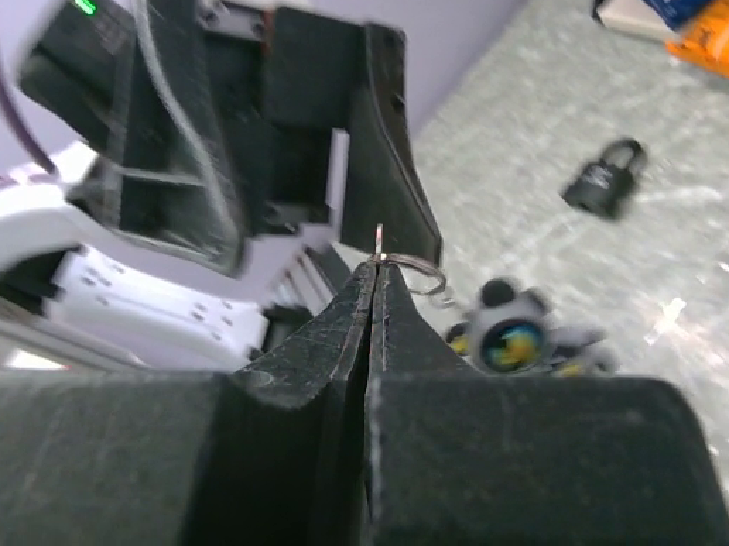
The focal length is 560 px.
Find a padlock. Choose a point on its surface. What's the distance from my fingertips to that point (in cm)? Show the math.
Where the fingertips would meet: at (378, 273), depth ≈ 14.9 cm
Padlock: at (606, 179), depth ≈ 54.5 cm
Forward = object depth - fingertip depth = 54.5 - 14.9 = 39.6 cm
Right of the fingertips ≈ 21.0 cm
Down from the fingertips ≈ -4.2 cm
Distance = √(forward² + right² + down²) = √(39.6² + 21.0² + (-4.2)²) = 45.0 cm
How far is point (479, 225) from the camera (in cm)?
66.9
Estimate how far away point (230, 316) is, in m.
0.556
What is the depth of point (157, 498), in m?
0.029
